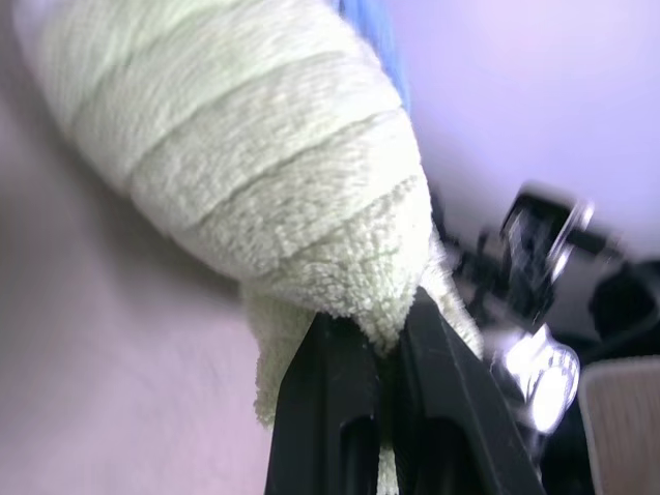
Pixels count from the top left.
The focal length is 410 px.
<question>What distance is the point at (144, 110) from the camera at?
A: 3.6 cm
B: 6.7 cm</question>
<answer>B</answer>
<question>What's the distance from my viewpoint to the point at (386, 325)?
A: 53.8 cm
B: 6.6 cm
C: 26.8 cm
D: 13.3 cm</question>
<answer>B</answer>
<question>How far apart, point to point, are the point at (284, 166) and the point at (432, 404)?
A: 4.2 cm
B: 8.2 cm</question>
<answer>A</answer>
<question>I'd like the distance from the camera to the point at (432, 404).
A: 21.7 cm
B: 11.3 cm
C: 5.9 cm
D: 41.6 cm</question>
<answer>C</answer>
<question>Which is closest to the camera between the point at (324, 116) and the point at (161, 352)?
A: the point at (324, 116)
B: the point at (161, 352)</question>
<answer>A</answer>
